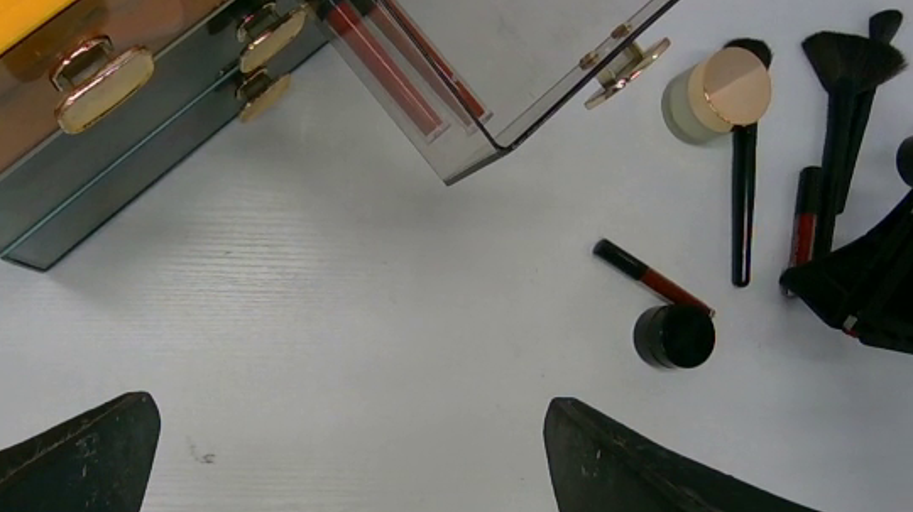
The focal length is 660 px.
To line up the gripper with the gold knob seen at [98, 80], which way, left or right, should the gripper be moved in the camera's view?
Left
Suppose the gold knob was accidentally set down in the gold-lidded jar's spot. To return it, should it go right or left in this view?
Left
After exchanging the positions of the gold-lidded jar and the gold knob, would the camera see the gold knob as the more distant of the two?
Yes
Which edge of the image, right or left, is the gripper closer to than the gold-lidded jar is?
Left
